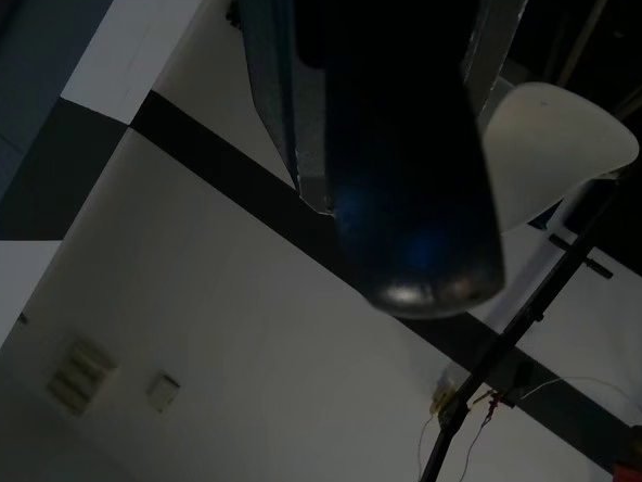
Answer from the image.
Tell me the distance from the camera to the white chair at pixel x=561, y=138. In centimeters, please. Say it as you would aloud. Answer: Eighty-nine centimetres.
Distance, point x=540, y=89 to the white chair at pixel x=561, y=138 in centimeters? Say it as you would aloud. Answer: Eleven centimetres.
What's the depth to point x=586, y=231 in centimeters? Say it as you would aloud. Answer: One hundred two centimetres.
Relative to point x=540, y=89, how far back does point x=474, y=370 sit in centimeters? Say it as you would aloud. Answer: Twenty-two centimetres.
What's the z-distance of point x=578, y=130 from the camera in centimeters? Say it as you would aloud. Answer: Eighty-eight centimetres.
Figure out whether point x=552, y=134 or point x=491, y=289 is nearer the camera. Answer: Point x=491, y=289.
